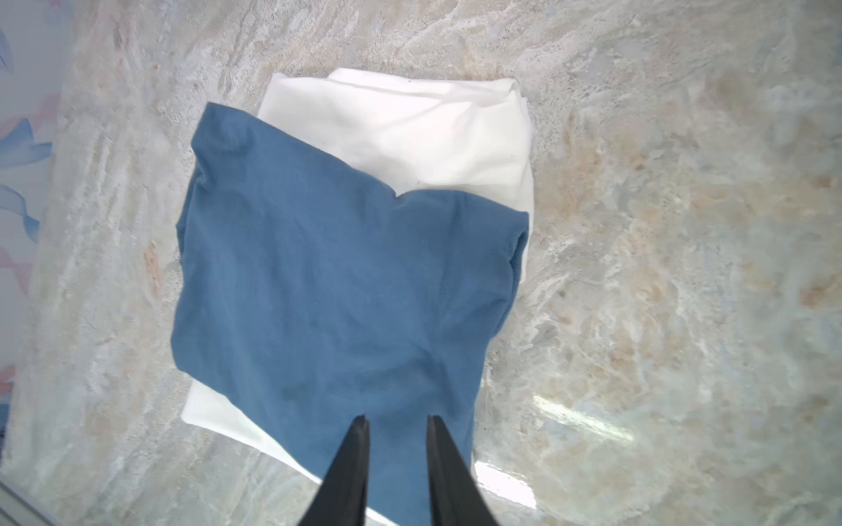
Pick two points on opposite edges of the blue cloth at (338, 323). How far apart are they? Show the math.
Real size: about 24.2 cm
Endpoints: (182, 268), (480, 374)
Size in pixels = sqrt((480 - 182)^2 + (374 - 268)^2) = 316 px
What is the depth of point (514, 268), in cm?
19.8
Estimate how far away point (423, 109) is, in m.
0.241
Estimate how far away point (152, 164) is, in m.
0.312
